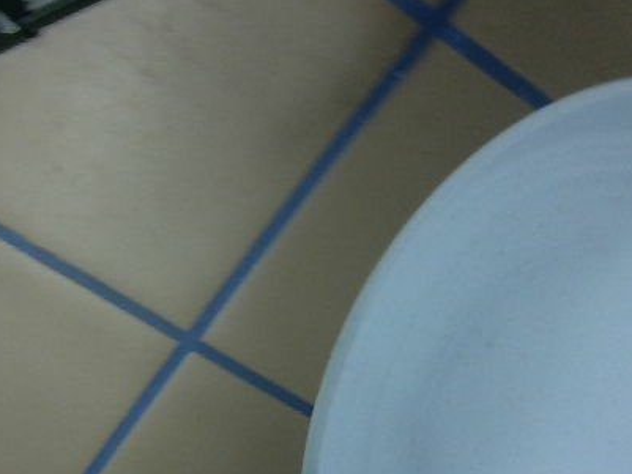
Prompt: What's the z-distance of the spot at (432, 337) from the camera (meters)? Answer in JSON.
Response: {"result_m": 0.195}

Prompt: What's the z-distance of the spot at (598, 51) from the camera (meters)? Answer in JSON.
Response: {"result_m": 0.429}

Prompt: What's the z-distance of the spot at (574, 249) from the camera (meters)? Answer in JSON.
Response: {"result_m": 0.202}

Prompt: What's the z-distance of the spot at (386, 71) from the camera (meters)? Answer in JSON.
Response: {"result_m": 0.415}

Prompt: What's the z-distance of the spot at (251, 222) from the camera (meters)? Answer in JSON.
Response: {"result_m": 0.432}

Prompt: What's the z-distance of the spot at (594, 159) from the camera (meters)? Answer in JSON.
Response: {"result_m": 0.195}

